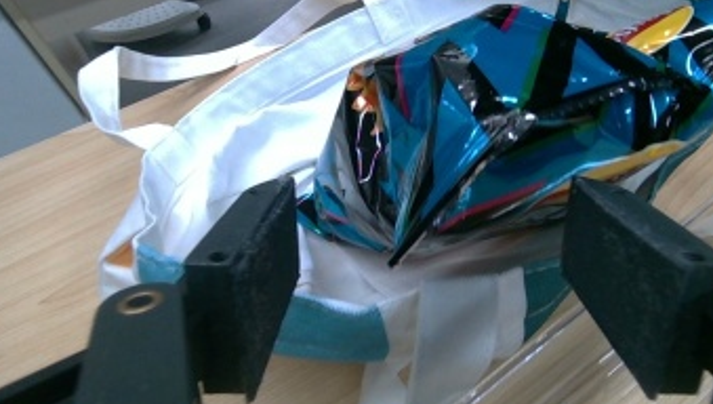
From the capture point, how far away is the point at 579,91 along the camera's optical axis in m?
0.102

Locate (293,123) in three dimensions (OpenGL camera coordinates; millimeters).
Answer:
(-42, 53, -309)

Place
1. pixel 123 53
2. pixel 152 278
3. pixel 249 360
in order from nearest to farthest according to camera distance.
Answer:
1. pixel 249 360
2. pixel 152 278
3. pixel 123 53

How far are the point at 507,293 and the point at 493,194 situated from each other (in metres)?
0.044

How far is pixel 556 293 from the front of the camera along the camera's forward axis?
151 millimetres

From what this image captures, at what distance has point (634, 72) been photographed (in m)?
0.114

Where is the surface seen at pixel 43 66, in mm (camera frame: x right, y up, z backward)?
(-787, 343, -1177)

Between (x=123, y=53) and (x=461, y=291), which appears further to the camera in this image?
(x=123, y=53)

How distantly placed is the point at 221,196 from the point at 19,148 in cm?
129.9

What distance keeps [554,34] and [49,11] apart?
137.6cm

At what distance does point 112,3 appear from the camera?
1.197 m

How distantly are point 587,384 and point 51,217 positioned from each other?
0.365 meters

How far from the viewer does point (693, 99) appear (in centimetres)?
11.6

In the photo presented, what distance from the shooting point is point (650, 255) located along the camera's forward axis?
2.80 inches

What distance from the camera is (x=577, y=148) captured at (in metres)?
0.098

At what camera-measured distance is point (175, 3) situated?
1663 mm

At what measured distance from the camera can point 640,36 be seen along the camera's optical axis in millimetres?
137

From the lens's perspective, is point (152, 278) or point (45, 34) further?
point (45, 34)

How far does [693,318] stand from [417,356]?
0.255ft

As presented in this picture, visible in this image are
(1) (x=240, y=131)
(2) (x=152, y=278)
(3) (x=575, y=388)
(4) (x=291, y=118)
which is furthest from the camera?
(4) (x=291, y=118)

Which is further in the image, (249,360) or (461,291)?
(461,291)

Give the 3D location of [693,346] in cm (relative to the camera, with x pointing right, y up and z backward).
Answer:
(5.2, -2.2, -6.8)

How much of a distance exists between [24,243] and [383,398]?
0.282 meters
